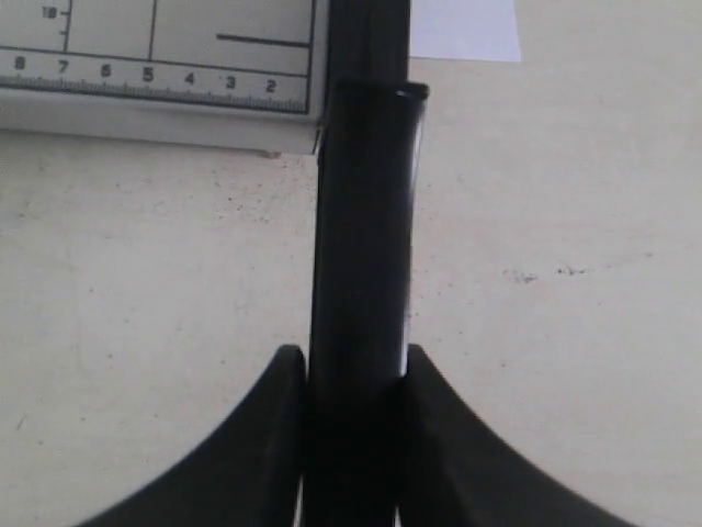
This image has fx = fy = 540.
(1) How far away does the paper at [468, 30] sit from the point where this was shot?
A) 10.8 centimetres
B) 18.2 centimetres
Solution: B)
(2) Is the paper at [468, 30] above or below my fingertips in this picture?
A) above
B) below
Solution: A)
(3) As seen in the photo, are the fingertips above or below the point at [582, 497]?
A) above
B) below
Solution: A)
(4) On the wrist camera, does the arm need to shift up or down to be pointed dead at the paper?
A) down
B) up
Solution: B)
